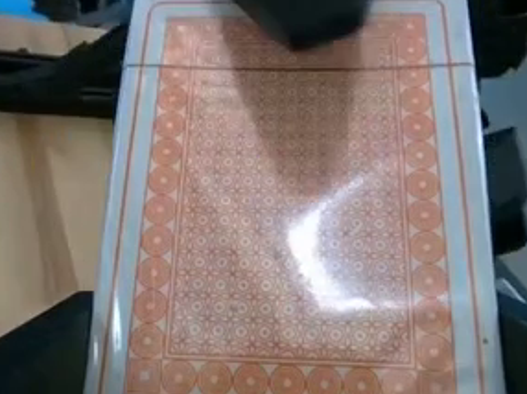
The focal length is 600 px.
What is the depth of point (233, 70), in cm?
11.1
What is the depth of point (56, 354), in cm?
8.1
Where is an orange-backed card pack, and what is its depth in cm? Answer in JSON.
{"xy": [297, 339], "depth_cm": 9.1}
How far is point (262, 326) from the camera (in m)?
0.092
